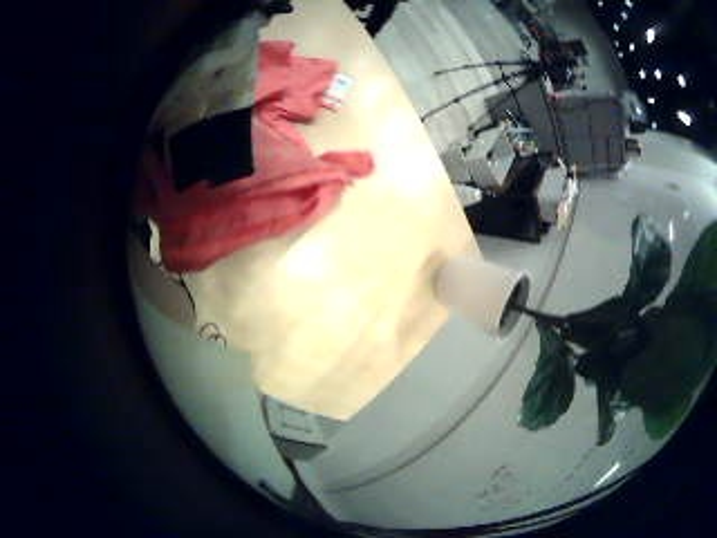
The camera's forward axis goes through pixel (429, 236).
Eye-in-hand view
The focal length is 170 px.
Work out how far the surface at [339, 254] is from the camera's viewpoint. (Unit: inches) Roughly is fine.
around 12 inches
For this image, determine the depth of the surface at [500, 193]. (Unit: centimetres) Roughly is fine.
around 109 centimetres
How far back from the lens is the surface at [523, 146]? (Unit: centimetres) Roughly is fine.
around 133 centimetres
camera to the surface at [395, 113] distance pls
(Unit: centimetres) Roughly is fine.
around 32 centimetres
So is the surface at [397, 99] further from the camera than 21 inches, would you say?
no
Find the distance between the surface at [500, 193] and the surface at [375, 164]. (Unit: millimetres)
around 991 millimetres
